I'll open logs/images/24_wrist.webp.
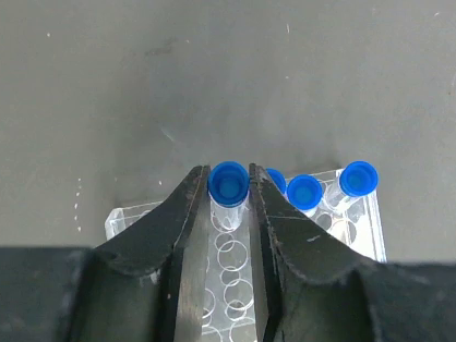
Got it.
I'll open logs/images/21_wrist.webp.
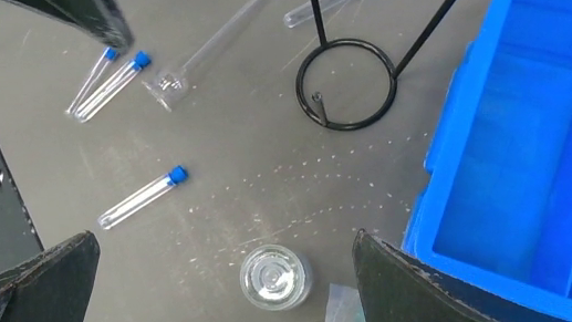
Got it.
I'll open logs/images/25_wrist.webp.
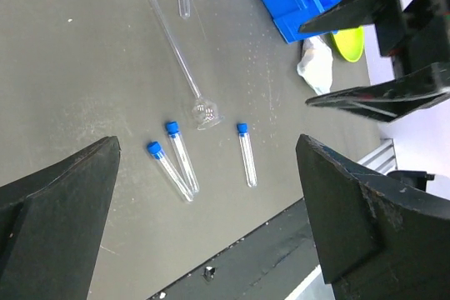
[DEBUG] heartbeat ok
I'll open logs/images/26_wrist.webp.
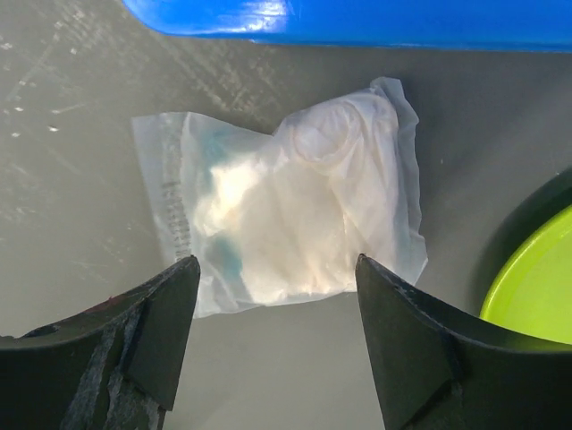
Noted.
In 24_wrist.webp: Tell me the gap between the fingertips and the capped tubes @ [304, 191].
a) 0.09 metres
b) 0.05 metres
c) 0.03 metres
c
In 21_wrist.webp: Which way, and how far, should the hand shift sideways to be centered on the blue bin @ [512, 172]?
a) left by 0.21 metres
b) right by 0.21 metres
b
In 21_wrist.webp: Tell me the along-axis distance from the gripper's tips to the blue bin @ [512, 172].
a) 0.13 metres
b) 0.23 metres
a
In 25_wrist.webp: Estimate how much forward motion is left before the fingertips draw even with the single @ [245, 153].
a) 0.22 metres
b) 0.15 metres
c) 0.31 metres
b
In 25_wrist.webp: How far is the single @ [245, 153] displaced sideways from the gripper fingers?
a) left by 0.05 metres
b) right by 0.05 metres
b
